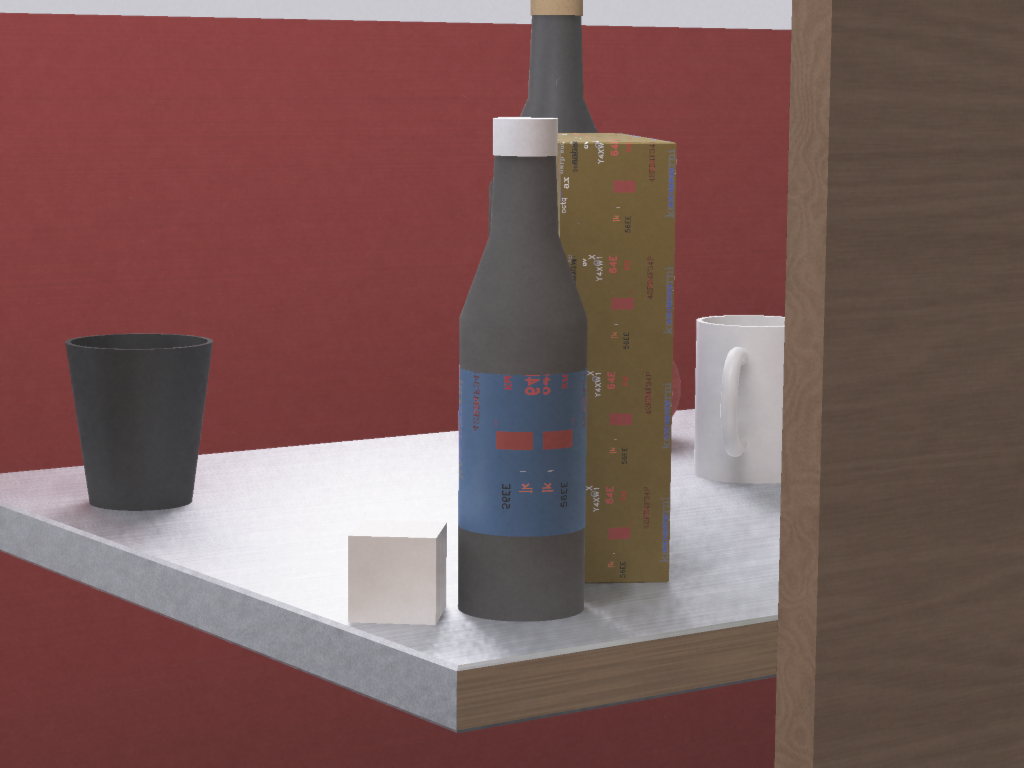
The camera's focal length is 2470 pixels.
### Find the distance between the bottle seen at (522,398) and the camera. Measure in centimeters.
113 centimeters

### What distance is the cube seen at (397,572) from the camera at (centimeters)?
113 centimeters

### Checking: how far is point (413,178) from the cube seen at (397,572) (centimeters)?
88 centimeters

### Which of point (491,402) and the mug seen at (739,398) is at the greater distance from the camera?
the mug seen at (739,398)

### Distance to point (413,178) exceeds distance to the cup seen at (139,416) by how much (centimeters)?
57 centimeters

### Find which of point (375,583) and point (675,383) lies farther from the camera.
point (675,383)

### Please verify whether the lens is less than 300 centimeters from point (73,600). (Y/N)
Y

